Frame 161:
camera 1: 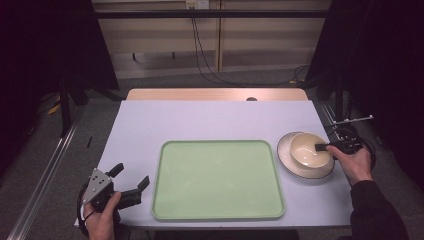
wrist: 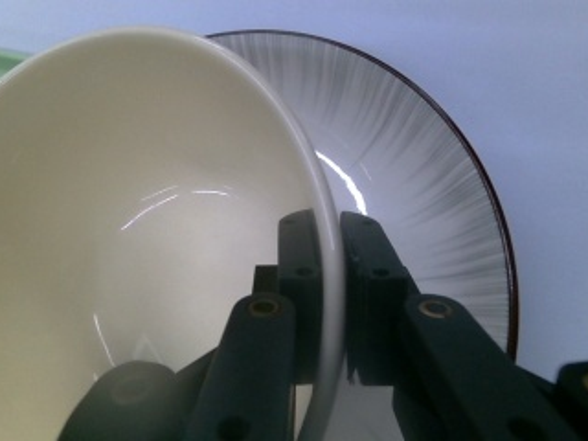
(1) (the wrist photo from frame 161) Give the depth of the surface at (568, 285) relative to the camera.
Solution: about 13.0 centimeters
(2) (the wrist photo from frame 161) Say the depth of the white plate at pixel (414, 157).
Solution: about 13.0 centimeters
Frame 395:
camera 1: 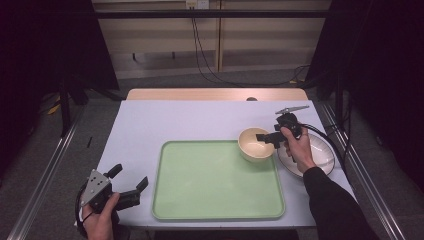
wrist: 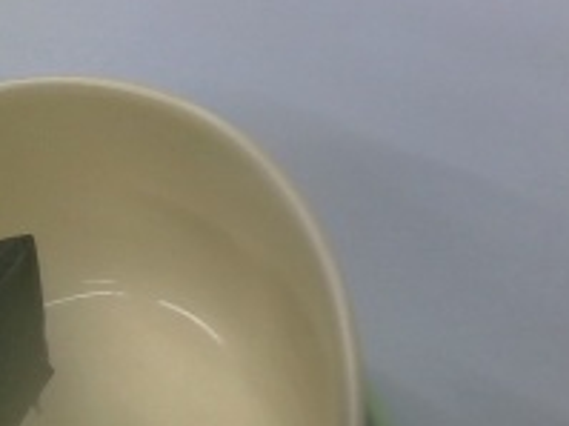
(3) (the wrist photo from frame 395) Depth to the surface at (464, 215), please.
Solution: about 15.9 centimeters
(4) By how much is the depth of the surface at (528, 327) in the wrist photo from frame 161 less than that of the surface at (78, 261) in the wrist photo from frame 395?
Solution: 2.0 centimeters
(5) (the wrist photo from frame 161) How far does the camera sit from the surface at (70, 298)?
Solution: about 15.5 centimeters
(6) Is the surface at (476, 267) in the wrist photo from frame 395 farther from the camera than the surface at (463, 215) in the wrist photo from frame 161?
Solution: yes
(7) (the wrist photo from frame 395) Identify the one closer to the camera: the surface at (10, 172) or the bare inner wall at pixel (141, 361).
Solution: the surface at (10, 172)
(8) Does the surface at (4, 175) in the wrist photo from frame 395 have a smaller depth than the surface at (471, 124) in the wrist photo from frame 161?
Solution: yes
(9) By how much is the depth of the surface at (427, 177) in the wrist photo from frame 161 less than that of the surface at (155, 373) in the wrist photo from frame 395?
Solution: 2.1 centimeters
